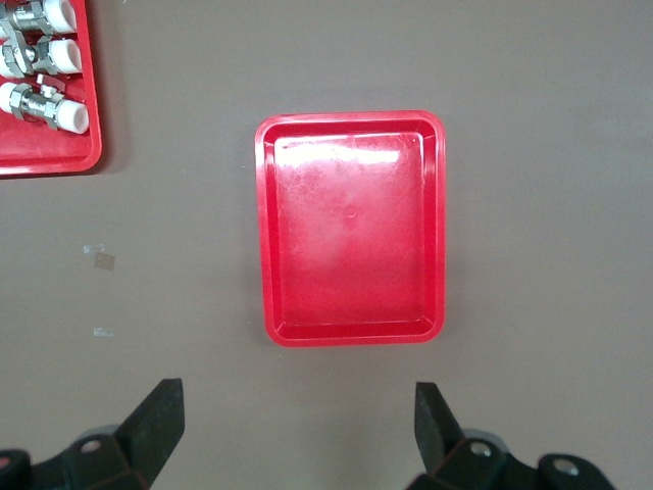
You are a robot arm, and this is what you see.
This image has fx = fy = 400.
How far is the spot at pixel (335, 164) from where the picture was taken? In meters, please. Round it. It's roughly 0.58 m from the lens.
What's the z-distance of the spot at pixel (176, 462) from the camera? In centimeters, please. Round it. Somewhere near 64 cm.
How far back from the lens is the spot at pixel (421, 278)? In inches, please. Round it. That's 23 in.
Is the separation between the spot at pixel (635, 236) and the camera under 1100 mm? Yes
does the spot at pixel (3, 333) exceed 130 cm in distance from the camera No
